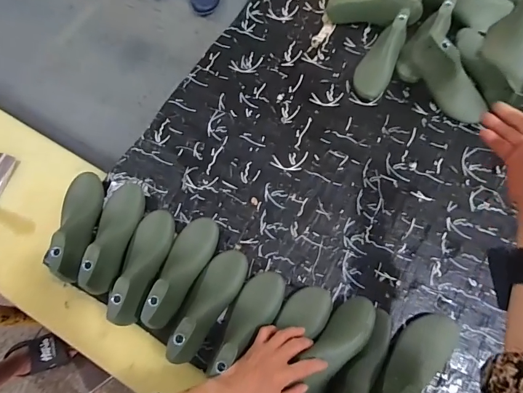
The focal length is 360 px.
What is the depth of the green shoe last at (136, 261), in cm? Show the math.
Endpoints: (165, 210), (114, 323)
True size: about 20.3 cm
Size in pixels = sqrt((165 - 114)^2 + (323 - 210)^2) = 124 px
Distance from the camera = focal length * true size / size in pixels = 360 * 20.3 / 124 = 58.9 cm
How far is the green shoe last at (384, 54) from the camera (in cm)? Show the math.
Endpoints: (406, 8), (361, 98)
True size: about 20.0 cm
Size in pixels = sqrt((406 - 361)^2 + (98 - 8)^2) = 101 px
Distance from the camera = focal length * true size / size in pixels = 360 * 20.0 / 101 = 71.3 cm
